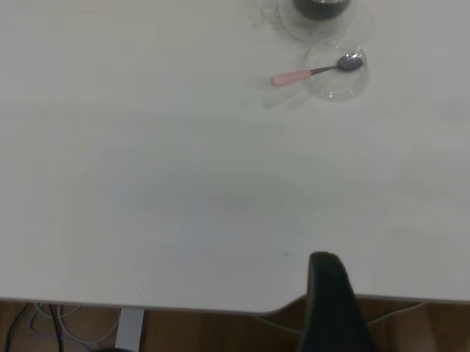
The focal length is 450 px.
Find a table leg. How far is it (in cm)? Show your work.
Location: (128, 329)
Edges: (117, 327), (141, 330)
Size in the image = sqrt((141 - 117)^2 + (330 - 327)^2) = 24 px
Real size ≈ 6.3 cm
Distance = focal length * real size / size in the image = 450 * 6.3 / 24 = 118.1 cm
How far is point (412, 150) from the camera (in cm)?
52.5
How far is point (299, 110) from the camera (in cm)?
54.2
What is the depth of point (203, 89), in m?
0.55
